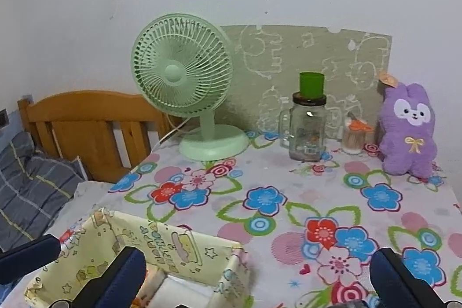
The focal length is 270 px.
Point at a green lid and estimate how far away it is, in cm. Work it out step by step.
Position in the image: (311, 82)
Edge pixels: (311, 71), (311, 99)
Apparent size = 99 - 71 = 28 px
Actual size ~ 5.6 cm
Distance from the camera = focal length * actual size / apparent size = 270 * 5.6 / 28 = 54.0 cm
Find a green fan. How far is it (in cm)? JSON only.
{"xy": [182, 58], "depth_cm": 44.8}
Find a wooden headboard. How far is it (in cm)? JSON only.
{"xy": [72, 124], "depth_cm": 89.0}
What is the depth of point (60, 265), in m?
0.24
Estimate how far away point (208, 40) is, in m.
0.44
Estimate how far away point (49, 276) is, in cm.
21.8
